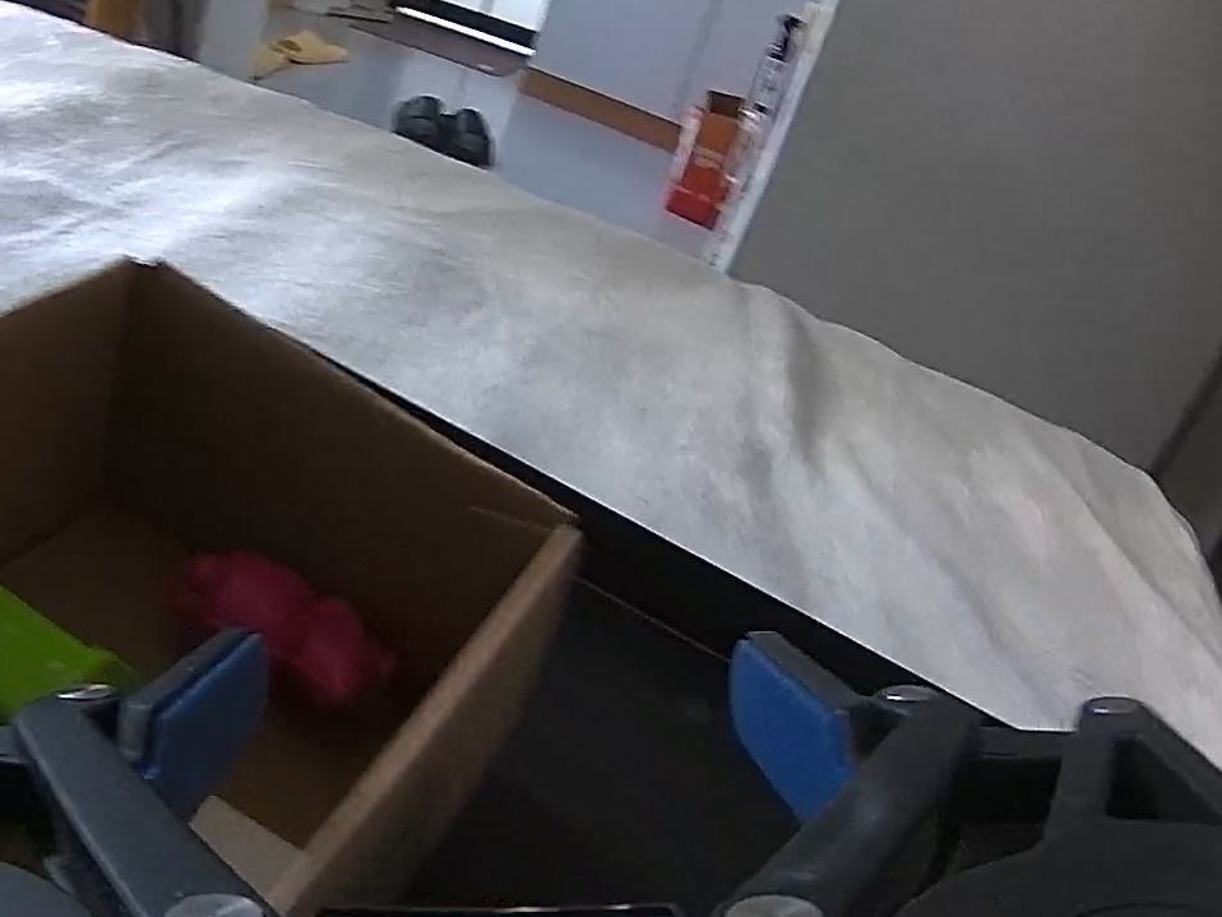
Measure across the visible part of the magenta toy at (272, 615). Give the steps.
Real size ≈ 6.1 cm
Endpoints: (188, 562), (381, 684)
Size in the image = √((381 − 188)² + (684 − 562)²) = 228 px
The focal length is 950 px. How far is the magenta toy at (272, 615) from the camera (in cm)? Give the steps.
Depth = focal length × real size / size in the image = 950 × 6.1 / 228 = 25.4 cm
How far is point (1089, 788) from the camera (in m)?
0.07
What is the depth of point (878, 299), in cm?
148.5
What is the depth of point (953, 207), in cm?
137.4
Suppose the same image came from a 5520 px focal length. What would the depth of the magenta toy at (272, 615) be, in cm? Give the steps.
Depth = focal length × real size / size in the image = 5520 × 6.1 / 228 = 147.7 cm
